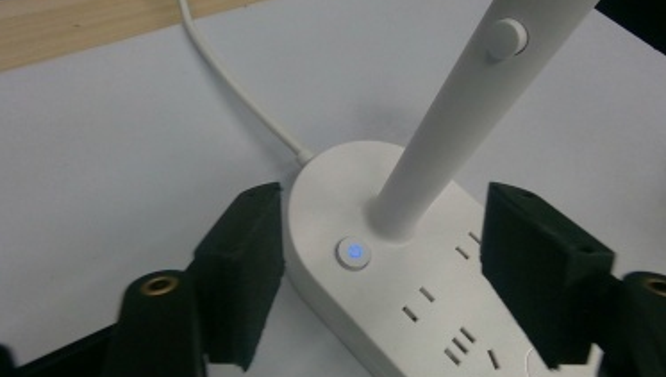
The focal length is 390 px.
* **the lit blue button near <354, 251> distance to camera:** 17 cm.
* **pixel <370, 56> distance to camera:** 31 cm.
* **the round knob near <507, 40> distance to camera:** 9 cm.
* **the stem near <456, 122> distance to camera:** 12 cm.
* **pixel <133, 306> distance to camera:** 6 cm.
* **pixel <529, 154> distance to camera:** 29 cm.
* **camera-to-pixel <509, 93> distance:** 11 cm.
